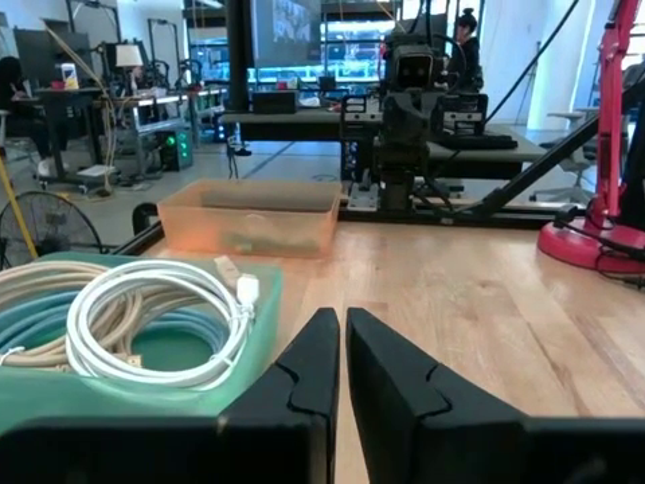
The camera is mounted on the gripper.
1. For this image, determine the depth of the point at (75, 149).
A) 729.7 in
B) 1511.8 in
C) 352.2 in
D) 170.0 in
D)
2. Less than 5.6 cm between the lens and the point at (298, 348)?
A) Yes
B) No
B)
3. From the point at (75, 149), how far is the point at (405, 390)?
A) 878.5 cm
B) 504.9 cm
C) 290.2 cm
B)
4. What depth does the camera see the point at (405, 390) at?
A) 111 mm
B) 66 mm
B)
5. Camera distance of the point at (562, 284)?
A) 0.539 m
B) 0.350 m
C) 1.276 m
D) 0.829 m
A)
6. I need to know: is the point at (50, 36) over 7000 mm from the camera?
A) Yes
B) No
B)
